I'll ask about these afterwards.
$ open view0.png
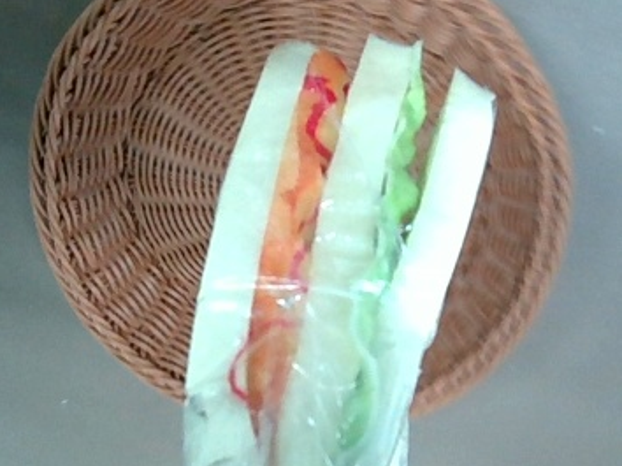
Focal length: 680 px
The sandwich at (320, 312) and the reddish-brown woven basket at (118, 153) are 32.6cm apart.
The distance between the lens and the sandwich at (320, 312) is 11.7cm.
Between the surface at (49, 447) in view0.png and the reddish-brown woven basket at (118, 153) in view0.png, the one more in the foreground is the reddish-brown woven basket at (118, 153) in view0.png.
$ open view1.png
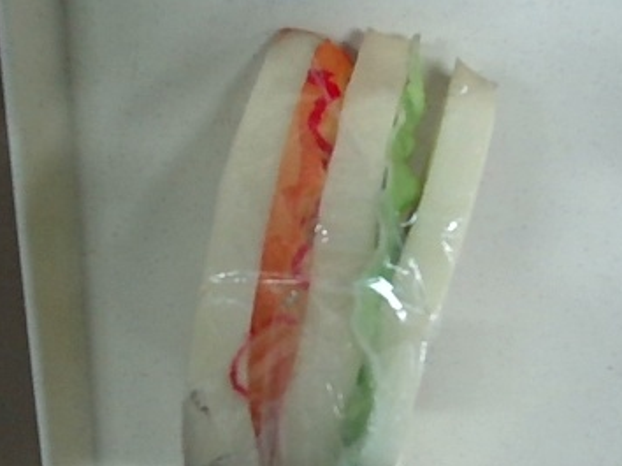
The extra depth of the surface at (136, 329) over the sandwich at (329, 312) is 8.0cm.
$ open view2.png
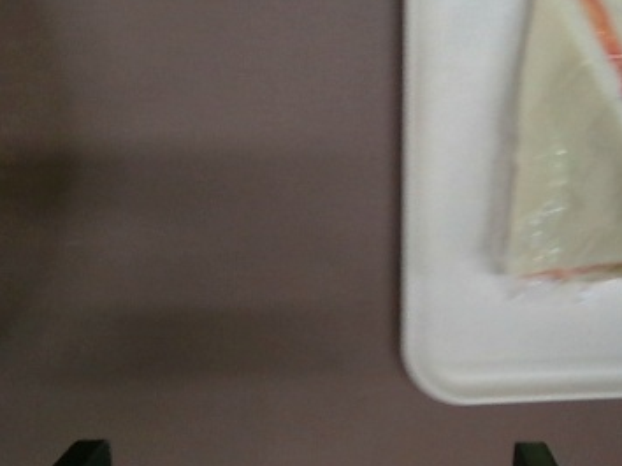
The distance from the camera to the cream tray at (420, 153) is 31.7cm.
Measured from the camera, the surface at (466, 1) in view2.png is 29.9cm away.
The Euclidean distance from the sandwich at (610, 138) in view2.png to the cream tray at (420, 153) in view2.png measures 8.4cm.
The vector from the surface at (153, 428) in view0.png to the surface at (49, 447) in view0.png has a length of 8.4cm.
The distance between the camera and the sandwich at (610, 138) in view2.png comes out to 28.4cm.
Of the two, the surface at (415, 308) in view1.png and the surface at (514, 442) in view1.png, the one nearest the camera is the surface at (415, 308) in view1.png.
